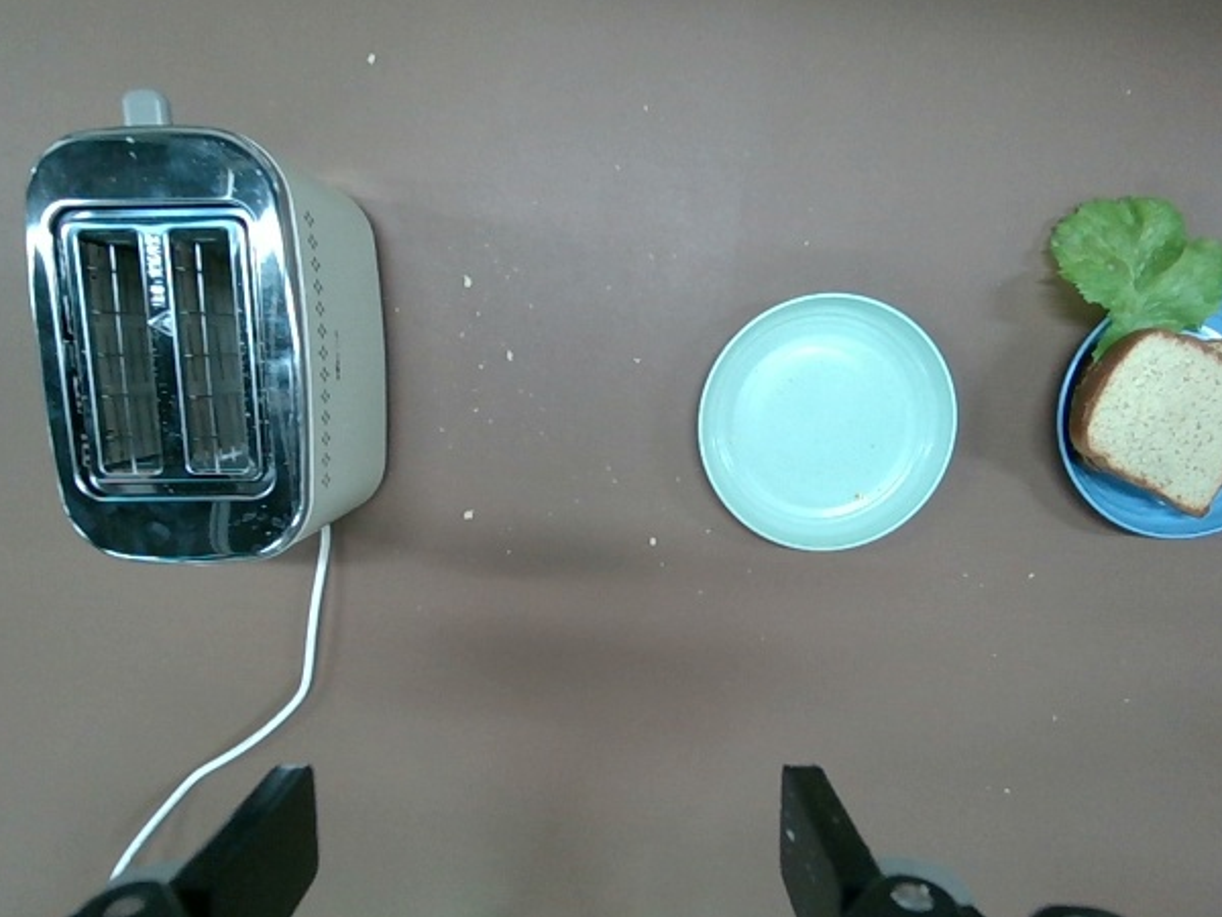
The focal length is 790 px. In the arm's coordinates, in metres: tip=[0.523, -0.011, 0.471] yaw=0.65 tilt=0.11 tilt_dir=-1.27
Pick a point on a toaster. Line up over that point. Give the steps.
Toaster: pixel (208, 292)
Going straight down, the gripper lands at: (610, 448)
Error right in the picture ≈ -0.234 m
Error up in the picture ≈ 0.122 m
Picture right, in the arm's axes = (cos(yaw), sin(yaw)) = (cos(0.65), sin(0.65)) = (0.796, 0.605)
Picture up, in the arm's axes = (-sin(yaw), cos(yaw)) = (-0.605, 0.796)
Move = error right * picture right + error up * picture up = -0.234 * (0.796, 0.605) + 0.122 * (-0.605, 0.796) = (-0.260, -0.044) m
Goal = tip + move = (0.523, -0.011) + (-0.260, -0.044) = (0.263, -0.055) m
Length of the move = sqrt((-0.260)^2 + (-0.044)^2) = 0.264 m
Lined up before the move (within 0.02 m)? 0.264 >= 0.02, so no
